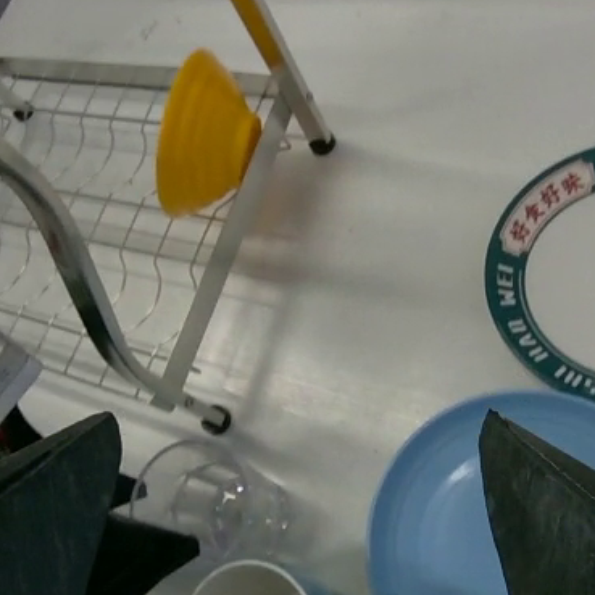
(1) With x increasing rightward, is the step dx from the image centre to the blue plate seen at <429, 537> positive?
Solution: yes
(2) If this photo were printed as a transparency, would the blue plate seen at <429, 537> appear on the left or right when viewed face-up?
Solution: right
